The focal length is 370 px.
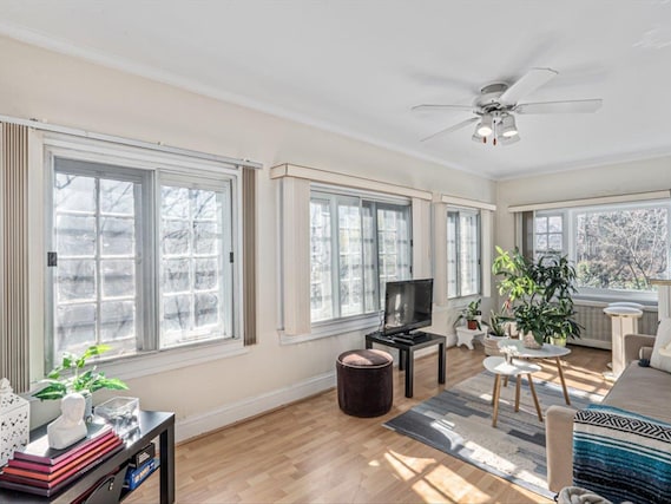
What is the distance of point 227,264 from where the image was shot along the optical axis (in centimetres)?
290

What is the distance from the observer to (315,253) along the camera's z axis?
353 centimetres

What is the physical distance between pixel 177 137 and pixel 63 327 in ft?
4.55

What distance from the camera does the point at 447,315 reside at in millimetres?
4949

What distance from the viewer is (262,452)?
8.02ft

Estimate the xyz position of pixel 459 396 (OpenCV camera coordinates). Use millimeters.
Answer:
(1140, 1319, 3326)

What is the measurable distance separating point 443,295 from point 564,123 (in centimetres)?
227

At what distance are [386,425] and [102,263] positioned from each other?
227 centimetres

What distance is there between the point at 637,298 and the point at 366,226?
12.3 ft

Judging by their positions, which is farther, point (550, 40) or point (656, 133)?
point (656, 133)

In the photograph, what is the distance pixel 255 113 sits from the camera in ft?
9.83

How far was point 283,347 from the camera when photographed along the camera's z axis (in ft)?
10.5

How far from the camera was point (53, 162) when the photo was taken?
85.7 inches

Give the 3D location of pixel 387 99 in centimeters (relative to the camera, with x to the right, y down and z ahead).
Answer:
(42, -121, 290)

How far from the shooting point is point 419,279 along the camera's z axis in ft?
13.8

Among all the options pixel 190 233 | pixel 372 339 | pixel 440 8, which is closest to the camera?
pixel 440 8

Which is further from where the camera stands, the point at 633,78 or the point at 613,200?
the point at 613,200

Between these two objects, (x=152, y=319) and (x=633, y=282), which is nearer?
(x=152, y=319)

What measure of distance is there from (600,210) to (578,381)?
102 inches

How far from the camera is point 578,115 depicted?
320 centimetres

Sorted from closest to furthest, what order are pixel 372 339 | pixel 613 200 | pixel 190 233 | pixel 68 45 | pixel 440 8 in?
pixel 440 8 → pixel 68 45 → pixel 190 233 → pixel 372 339 → pixel 613 200

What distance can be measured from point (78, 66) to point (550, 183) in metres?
5.56

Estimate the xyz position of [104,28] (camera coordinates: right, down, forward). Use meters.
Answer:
(-1.24, -1.20, 2.02)
